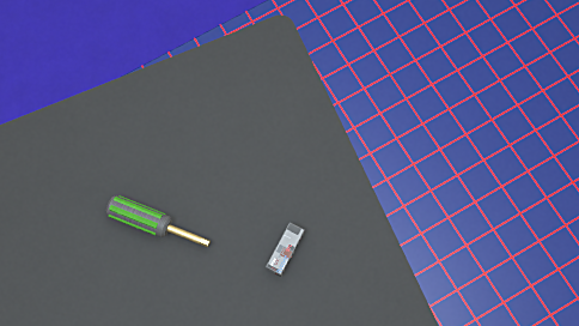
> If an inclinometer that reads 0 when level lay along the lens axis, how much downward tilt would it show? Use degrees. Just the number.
74
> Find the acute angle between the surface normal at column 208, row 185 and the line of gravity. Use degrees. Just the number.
0
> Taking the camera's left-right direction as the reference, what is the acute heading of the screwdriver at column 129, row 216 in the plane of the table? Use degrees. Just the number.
22
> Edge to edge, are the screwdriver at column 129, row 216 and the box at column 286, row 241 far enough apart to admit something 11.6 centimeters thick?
no
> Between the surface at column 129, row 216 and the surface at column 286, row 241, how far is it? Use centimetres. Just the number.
17.7
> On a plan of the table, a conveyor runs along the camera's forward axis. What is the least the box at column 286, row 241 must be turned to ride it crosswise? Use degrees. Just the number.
62
